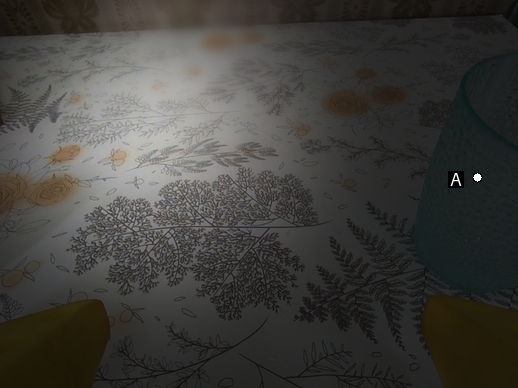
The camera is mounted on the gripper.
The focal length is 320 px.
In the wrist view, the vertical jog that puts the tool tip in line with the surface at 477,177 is 3 centimeters up.
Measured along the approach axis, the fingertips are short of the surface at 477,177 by 3 centimeters.
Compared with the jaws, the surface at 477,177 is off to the right.
